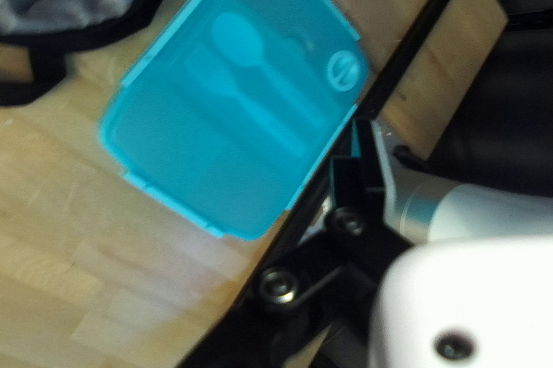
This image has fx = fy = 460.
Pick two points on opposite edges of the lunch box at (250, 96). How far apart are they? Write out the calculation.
Physical size: about 19.4 cm
Edges: (158, 36), (329, 147)
Size in pixels = sqrt((329 - 158)^2 + (147 - 36)^2) = 204 px
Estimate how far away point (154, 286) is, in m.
0.463
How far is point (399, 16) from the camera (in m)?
0.609
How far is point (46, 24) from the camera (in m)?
0.331
